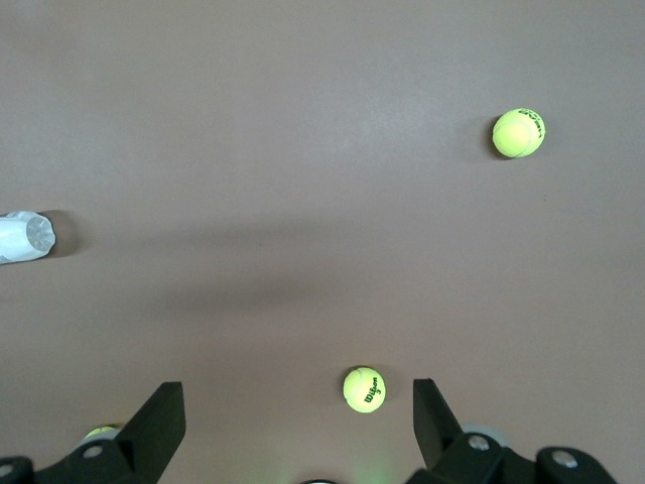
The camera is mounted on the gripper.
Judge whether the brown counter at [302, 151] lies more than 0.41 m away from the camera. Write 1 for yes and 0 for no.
1
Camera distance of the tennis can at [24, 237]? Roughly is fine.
0.55 m.
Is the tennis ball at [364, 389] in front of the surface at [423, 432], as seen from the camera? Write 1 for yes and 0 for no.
0
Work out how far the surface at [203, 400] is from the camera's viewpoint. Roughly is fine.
0.69 m.
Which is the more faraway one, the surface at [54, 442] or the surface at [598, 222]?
The surface at [54, 442].
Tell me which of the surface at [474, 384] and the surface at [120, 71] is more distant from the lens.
The surface at [474, 384].
